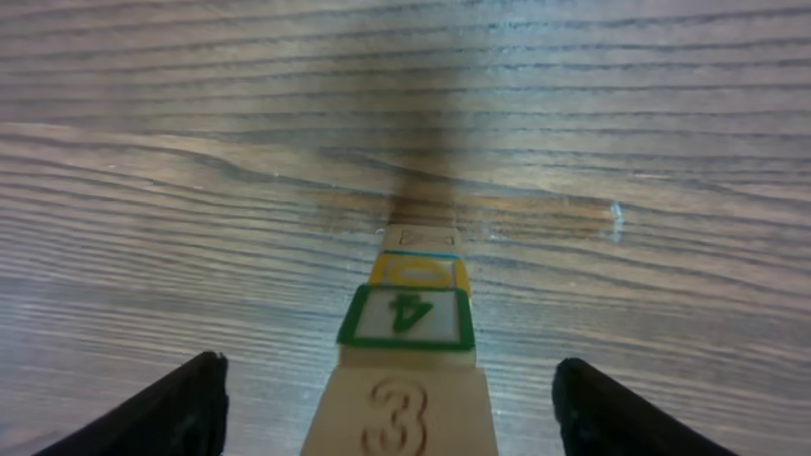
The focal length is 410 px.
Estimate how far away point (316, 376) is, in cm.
19.6
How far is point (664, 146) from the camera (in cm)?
15.2
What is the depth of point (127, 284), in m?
0.189
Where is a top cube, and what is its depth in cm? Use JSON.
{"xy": [435, 241], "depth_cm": 15.5}
